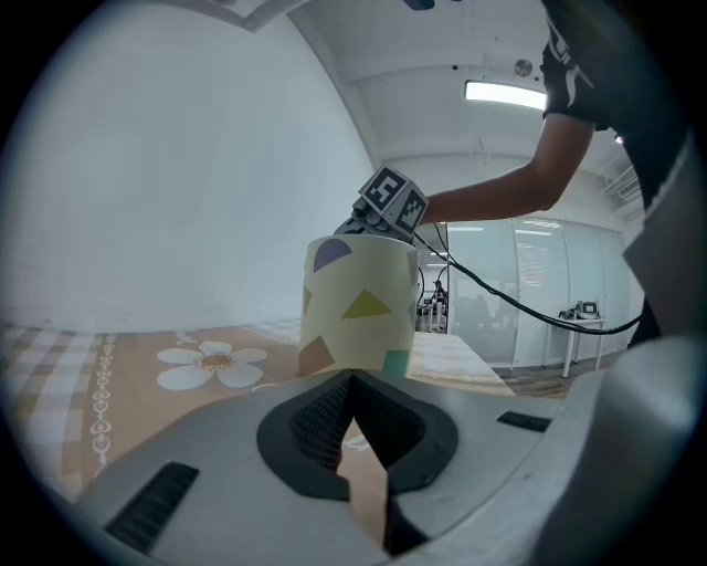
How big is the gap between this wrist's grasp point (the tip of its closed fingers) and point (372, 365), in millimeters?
73

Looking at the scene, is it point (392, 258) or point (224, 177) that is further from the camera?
point (224, 177)

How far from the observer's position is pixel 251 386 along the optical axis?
0.523ft

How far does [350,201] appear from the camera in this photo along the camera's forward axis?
1183 millimetres

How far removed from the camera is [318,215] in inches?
31.43

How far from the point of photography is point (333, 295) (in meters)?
0.183

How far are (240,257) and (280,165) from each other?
0.390 metres

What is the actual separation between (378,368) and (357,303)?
0.253 feet

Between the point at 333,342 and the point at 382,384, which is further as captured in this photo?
the point at 333,342

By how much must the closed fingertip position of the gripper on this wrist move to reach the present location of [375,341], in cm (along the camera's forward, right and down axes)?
(6.4, 1.6, 1.0)

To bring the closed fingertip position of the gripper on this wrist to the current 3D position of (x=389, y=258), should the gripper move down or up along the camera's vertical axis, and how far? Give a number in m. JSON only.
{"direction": "up", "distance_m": 0.081}

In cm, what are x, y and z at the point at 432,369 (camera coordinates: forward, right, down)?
(24.8, 13.4, 14.7)

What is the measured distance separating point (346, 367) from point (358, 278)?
100 mm

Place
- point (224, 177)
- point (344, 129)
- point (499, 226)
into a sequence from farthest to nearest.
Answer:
point (499, 226), point (344, 129), point (224, 177)

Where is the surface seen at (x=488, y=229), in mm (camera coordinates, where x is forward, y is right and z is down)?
(2137, 2137, -850)

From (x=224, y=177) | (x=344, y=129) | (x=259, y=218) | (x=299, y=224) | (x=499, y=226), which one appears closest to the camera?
(x=224, y=177)

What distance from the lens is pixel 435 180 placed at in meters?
2.371

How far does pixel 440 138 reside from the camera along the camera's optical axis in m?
2.097

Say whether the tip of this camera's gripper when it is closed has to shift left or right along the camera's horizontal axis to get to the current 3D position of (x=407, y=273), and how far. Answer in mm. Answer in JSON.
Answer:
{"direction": "right", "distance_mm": 57}

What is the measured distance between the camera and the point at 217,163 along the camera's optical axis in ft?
1.023

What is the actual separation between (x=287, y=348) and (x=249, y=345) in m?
0.077

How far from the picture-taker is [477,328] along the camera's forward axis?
6.915 ft

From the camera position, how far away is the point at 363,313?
17.6cm

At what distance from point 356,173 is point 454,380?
60.31 inches

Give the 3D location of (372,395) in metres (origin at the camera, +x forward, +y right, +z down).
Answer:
(0.079, 0.010, 0.060)

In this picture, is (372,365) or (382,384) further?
(372,365)

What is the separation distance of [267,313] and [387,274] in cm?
49.0
